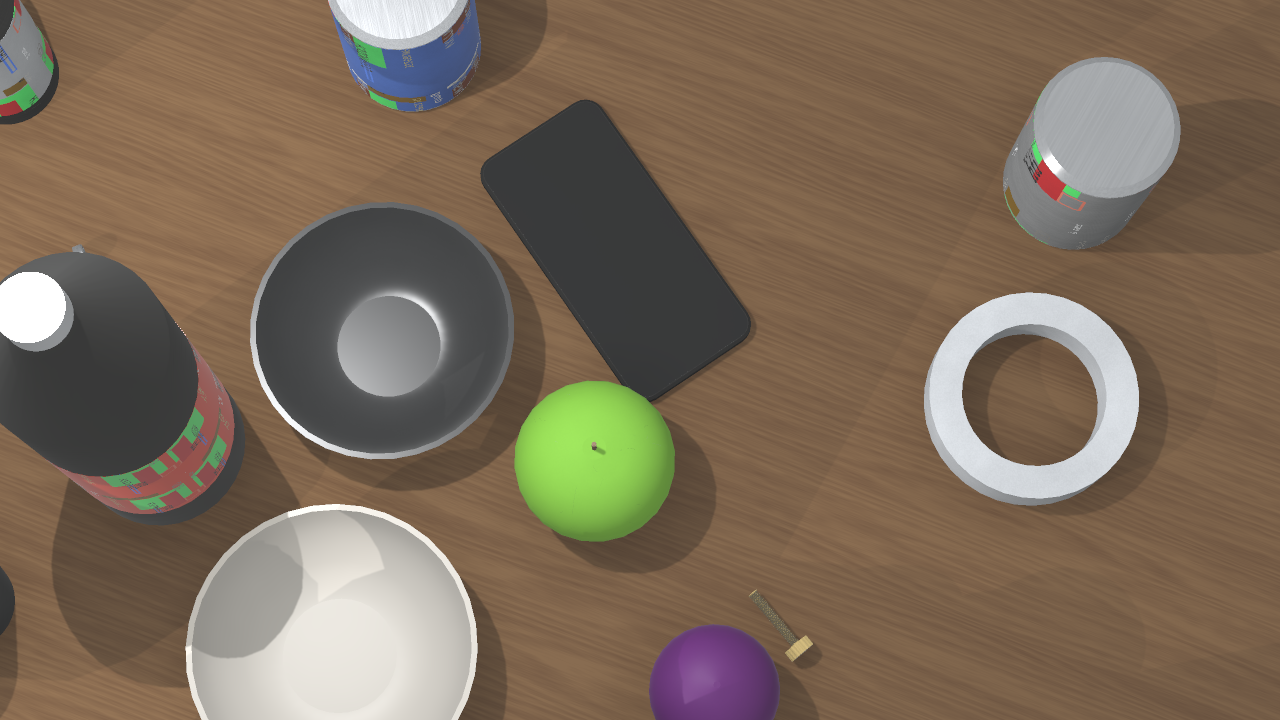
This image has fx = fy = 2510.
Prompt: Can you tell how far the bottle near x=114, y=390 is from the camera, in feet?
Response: 3.5 ft.

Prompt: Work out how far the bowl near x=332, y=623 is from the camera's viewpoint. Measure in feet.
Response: 4.3 ft.

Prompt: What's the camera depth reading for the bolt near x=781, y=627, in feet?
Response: 4.3 ft.

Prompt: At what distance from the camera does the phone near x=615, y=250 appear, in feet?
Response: 4.4 ft.

